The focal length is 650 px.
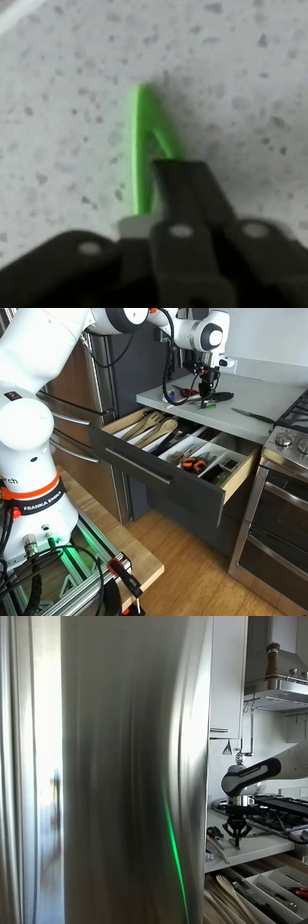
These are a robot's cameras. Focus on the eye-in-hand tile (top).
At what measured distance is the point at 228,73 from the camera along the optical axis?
17.3cm

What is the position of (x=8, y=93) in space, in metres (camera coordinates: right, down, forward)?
(-0.038, -0.016, 0.168)

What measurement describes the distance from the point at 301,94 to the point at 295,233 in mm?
39

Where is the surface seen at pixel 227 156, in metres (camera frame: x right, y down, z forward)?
(0.019, 0.001, 0.179)

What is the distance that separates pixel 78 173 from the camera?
0.577ft

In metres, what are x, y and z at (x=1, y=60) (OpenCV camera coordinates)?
(-0.040, -0.024, 0.165)

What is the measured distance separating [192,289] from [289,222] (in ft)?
0.285

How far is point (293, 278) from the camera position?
0.111 m

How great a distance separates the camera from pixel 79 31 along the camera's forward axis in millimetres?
165

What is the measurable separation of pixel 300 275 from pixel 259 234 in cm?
2.1

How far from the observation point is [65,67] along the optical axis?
0.168 metres

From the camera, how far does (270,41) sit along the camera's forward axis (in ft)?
0.564

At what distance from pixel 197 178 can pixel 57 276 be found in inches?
2.33

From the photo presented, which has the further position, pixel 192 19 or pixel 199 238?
pixel 192 19

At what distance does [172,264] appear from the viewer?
0.389ft

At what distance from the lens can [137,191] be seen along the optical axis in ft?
0.574

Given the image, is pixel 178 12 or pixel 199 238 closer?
pixel 199 238

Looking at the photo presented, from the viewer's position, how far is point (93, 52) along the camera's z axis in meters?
0.167

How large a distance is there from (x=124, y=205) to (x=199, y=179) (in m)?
0.027

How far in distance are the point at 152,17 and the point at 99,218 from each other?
0.186 feet
